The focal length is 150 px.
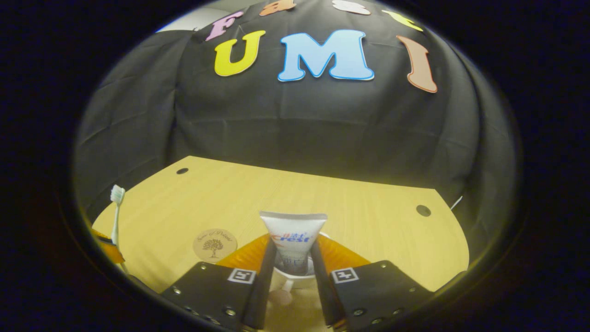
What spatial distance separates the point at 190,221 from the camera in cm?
25.9

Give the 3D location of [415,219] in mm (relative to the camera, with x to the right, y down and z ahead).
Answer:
(308, 144, 267)

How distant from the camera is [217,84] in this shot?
0.56 m

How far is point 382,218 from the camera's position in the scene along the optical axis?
29.2 cm

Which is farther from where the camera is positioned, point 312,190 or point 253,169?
point 253,169

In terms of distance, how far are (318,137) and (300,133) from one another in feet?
0.24

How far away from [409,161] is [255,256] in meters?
0.58

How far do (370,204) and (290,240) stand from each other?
308mm

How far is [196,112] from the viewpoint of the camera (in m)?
0.65

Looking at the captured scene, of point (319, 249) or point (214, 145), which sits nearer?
point (319, 249)

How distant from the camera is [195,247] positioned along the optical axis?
0.20m

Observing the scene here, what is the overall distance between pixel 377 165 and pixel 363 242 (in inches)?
14.18

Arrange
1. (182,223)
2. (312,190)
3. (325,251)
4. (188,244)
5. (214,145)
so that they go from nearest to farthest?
(325,251) < (188,244) < (182,223) < (312,190) < (214,145)

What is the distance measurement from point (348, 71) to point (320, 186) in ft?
1.52

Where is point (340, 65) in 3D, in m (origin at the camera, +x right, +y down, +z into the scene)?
(0.158, -0.421, 0.383)

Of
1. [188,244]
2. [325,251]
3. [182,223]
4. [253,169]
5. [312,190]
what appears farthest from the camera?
[253,169]

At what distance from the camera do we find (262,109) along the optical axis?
0.56 m

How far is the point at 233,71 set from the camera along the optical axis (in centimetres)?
52.2

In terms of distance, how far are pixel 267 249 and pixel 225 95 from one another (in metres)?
0.76

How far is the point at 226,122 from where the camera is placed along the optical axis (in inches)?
25.34

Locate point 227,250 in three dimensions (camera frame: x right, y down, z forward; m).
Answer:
(-0.123, 0.164, 0.210)

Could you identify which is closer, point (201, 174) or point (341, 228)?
point (341, 228)

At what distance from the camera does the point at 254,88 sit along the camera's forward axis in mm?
534
